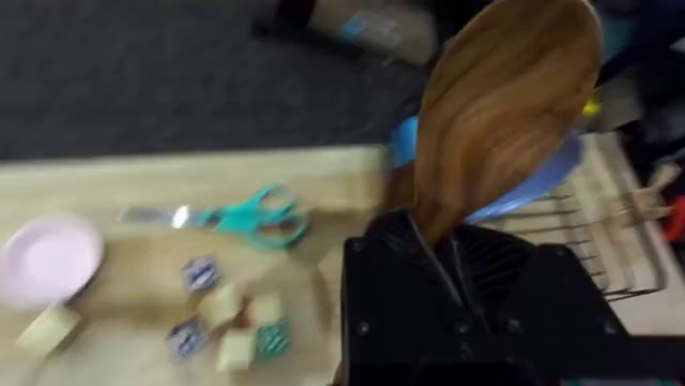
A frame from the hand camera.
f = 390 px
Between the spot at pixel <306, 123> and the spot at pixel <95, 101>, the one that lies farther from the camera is the spot at pixel <306, 123>.
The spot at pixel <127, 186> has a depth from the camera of 0.44 meters.
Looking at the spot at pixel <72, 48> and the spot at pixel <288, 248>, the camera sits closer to the spot at pixel <288, 248>.
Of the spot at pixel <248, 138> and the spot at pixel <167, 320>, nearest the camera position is the spot at pixel <167, 320>.
